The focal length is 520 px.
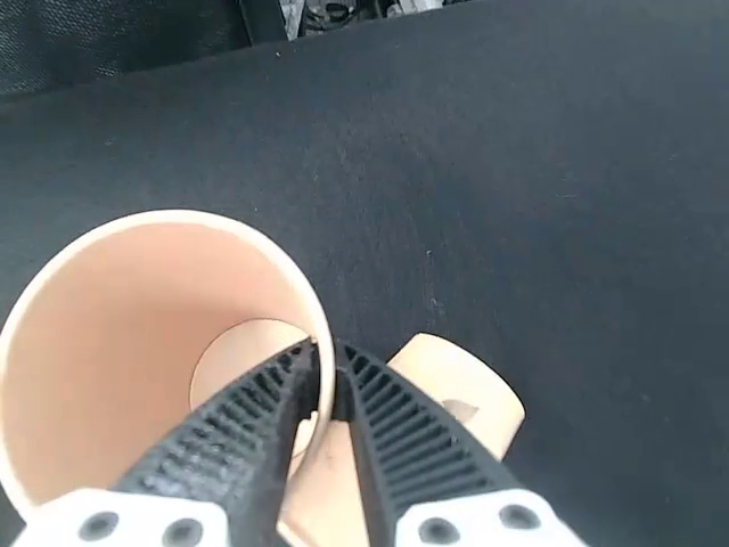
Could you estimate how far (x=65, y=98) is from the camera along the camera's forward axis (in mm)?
276

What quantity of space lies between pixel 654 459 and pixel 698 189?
0.12 m

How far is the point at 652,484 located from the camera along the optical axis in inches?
8.22

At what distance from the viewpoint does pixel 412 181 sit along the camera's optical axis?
0.24 m

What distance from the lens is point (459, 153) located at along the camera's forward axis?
0.802ft

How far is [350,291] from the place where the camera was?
0.24 meters

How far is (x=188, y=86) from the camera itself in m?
0.27

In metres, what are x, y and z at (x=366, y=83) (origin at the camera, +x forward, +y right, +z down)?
(0.257, 0.004, -0.090)

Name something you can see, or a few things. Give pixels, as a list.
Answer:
- single cup (127, 309)

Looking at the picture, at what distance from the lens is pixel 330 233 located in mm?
243

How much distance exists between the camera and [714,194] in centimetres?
22.8

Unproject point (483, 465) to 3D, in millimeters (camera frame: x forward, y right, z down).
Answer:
(89, 21, 34)

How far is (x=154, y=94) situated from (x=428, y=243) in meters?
0.16

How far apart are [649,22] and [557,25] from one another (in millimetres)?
43

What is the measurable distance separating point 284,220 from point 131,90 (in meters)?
0.11
